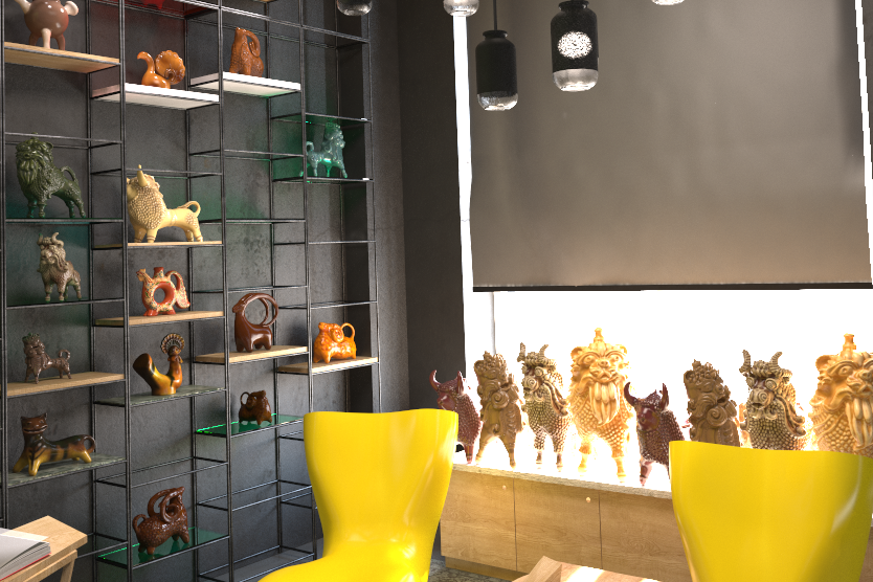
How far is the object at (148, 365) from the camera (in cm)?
418.2
